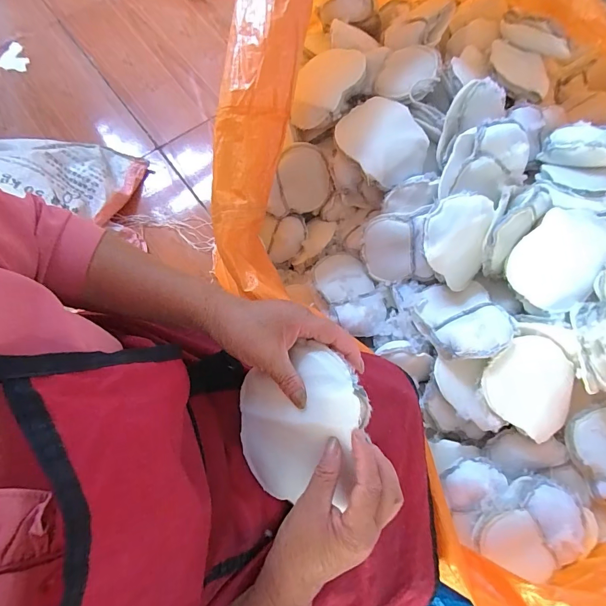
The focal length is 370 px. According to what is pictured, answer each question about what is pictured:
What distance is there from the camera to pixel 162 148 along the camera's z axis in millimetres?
1024

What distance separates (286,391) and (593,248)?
58.3 centimetres

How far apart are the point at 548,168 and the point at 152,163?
941 mm

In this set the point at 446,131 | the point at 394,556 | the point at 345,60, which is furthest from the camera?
the point at 345,60

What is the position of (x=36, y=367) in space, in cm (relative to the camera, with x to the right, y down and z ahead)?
(-14.3, 3.4, 19.8)

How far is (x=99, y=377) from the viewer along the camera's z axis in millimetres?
224

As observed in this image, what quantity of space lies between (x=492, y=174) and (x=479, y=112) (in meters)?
0.134

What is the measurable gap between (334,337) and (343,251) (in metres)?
0.488

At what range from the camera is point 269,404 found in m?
0.371

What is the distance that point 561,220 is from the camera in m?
0.619

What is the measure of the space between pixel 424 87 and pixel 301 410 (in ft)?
2.157

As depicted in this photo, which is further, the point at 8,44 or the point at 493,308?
the point at 8,44

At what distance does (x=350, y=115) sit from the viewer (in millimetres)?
727

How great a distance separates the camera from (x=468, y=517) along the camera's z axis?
1.944 ft

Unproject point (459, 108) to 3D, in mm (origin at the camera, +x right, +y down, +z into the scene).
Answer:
(276, -343, 653)

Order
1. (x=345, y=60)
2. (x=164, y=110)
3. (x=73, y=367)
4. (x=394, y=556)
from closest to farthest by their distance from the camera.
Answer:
(x=73, y=367), (x=394, y=556), (x=345, y=60), (x=164, y=110)

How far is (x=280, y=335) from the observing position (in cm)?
34.2

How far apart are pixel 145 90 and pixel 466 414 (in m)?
1.170

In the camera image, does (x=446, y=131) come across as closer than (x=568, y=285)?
No

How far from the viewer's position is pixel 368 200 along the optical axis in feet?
2.587

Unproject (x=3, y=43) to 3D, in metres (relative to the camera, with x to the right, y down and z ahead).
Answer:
(-0.853, -0.737, 1.052)

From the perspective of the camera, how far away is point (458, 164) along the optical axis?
0.634 m

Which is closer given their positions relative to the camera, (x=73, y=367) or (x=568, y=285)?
(x=73, y=367)
